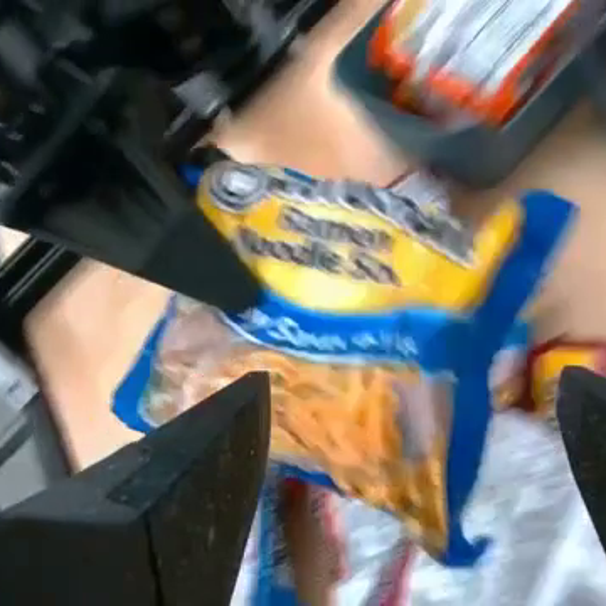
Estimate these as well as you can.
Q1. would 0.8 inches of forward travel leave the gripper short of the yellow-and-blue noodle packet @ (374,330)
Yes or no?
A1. yes

